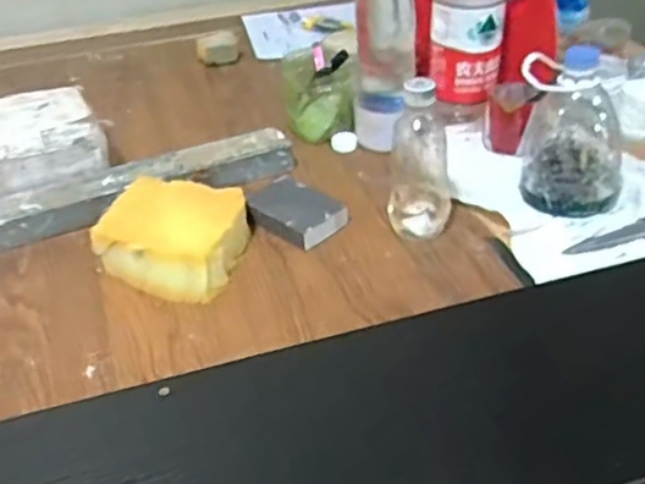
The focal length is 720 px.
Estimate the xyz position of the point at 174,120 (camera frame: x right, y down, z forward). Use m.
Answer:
(-0.214, -0.175, 1.038)

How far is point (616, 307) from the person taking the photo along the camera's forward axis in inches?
32.14

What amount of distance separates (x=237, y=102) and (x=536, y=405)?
0.595 m

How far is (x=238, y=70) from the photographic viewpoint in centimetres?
117.3

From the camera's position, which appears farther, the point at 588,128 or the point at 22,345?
the point at 588,128

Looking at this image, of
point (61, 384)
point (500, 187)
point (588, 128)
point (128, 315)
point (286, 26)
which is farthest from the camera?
point (286, 26)

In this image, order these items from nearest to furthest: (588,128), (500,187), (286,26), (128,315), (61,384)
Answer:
(61,384)
(128,315)
(588,128)
(500,187)
(286,26)

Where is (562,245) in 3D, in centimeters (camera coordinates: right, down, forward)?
(24.2, 0.3, 73.6)

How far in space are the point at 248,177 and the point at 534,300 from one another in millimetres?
381

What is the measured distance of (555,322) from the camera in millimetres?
889

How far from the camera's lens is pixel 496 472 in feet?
3.304

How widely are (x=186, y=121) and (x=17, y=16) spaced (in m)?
0.597

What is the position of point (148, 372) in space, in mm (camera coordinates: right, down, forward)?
(-153, 114, 633)

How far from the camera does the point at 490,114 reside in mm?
913

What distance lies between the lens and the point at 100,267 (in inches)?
29.77

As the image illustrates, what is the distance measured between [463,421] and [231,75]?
2.097ft

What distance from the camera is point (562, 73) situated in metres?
0.761

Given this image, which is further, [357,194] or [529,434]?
[529,434]

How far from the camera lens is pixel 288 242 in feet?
2.515

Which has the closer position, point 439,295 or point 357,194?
point 439,295

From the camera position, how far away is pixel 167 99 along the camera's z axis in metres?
1.097

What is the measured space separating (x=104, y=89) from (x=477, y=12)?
593 mm

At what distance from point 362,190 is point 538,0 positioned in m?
0.318
